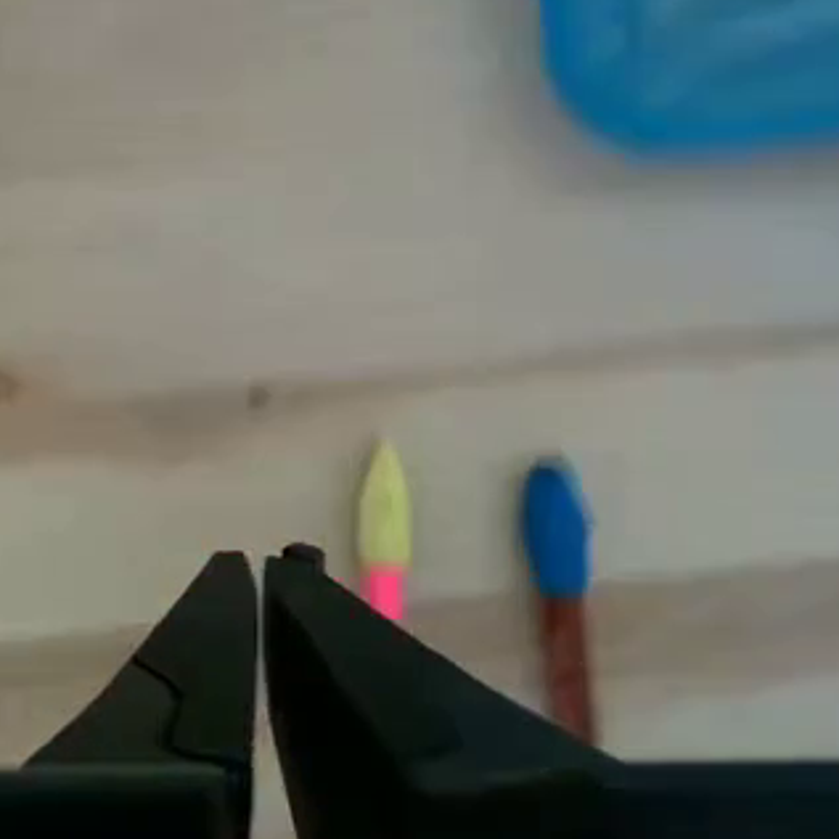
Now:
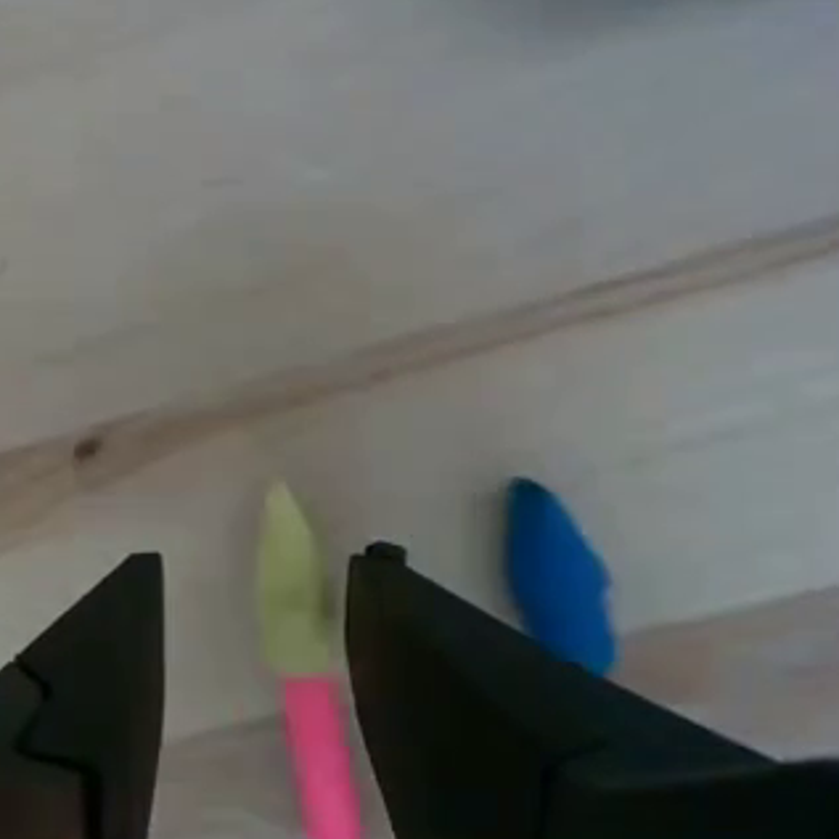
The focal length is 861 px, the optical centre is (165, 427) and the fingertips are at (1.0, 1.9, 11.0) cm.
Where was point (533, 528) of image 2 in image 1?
[543, 500]
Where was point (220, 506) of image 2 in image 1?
[342, 451]
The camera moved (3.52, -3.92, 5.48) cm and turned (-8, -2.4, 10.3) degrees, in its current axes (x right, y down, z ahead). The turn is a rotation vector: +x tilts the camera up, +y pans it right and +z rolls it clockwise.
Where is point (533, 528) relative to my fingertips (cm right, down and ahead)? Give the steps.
In image 1: (543, 500)
Lens distortion: small
Corrected for the turn = (543, 500) rotated by (8, 2.4, -10.3) degrees = (584, 307)
Parallax in y = 307 − 528 = -221 px
Pixels from centre = 307 − 427 = -120 px
Depth = (focal length × move down − pixels from centre × move ahead) / parallax = (861 × (-3.92) − (-120) × 5.48) / (-221) = (-3375.12 − (-657.6)) / (-221) = -2717.52 / (-221) = 12.3 cm
Right of the camera = (x − centre x) × depth / focal length = (533 − 165) × 12.3 / 861 = 5.3 cm
Down from the camera = (y − centre y) × depth / focal length = (528 − 427) × 12.3 / 861 = 1.4 cm
Offset = (right, down, depth) − fingertips = (5.3, 1.4, 12.3) − (1.0, 1.9, 11.0) = (4.3, -0.5, 1.3) cm
Would closing now pinch that exact spot? maybe
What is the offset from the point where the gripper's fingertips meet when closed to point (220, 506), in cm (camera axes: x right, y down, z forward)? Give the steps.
In image 1: (342, 451)
Lens distortion: small
Corrected for the turn = (342, 451) rotated by (8, 2.4, -10.3) degrees = (372, 295)
Parallax in y = 295 − 506 = -211 px
Pixels from centre = 295 − 427 = -132 px
Depth = (focal length × move down − pixels from centre × move ahead) / parallax = (861 × (-3.92) − (-132) × 5.48) / (-211) = (-3375.12 − (-723.36)) / (-211) = -2651.76 / (-211) = 12.6 cm
Right of the camera = (x − centre x) × depth / focal length = (220 − 165) × 12.6 / 861 = 0.8 cm
Down from the camera = (y − centre y) × depth / focal length = (506 − 427) × 12.6 / 861 = 1.2 cm
Offset = (right, down, depth) − fingertips = (0.8, 1.2, 12.6) − (1.0, 1.9, 11.0) = (-0.2, -0.7, 1.6) cm
Would closing now pinch that exact spot? no
